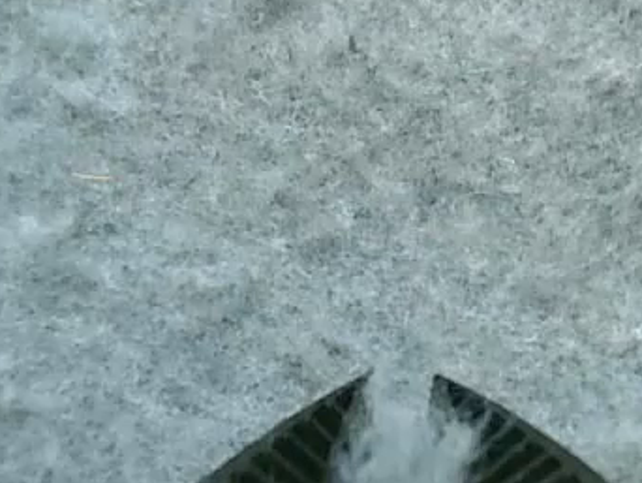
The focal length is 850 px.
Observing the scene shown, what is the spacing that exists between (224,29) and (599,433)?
3.69 inches

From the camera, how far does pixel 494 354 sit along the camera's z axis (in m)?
0.14

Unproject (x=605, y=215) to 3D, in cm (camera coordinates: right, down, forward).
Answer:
(4.7, -0.5, 13.8)

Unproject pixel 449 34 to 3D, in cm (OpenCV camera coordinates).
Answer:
(2.2, -3.6, 14.6)

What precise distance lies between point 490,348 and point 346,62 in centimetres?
5.5

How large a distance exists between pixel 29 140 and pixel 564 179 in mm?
91

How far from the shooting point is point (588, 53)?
142 mm

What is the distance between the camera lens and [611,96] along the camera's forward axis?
0.14 metres

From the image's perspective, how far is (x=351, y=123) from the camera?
14.7 cm

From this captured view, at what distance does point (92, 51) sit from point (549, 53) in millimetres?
79

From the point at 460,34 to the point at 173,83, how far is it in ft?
0.17

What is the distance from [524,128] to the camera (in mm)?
142

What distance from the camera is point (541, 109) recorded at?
142mm

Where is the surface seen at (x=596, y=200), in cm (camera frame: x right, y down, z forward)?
(4.6, -0.7, 13.8)

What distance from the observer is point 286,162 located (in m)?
0.15

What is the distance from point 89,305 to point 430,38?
7.4 centimetres

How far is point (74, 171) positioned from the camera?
152 millimetres

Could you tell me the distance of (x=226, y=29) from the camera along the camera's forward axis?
152mm
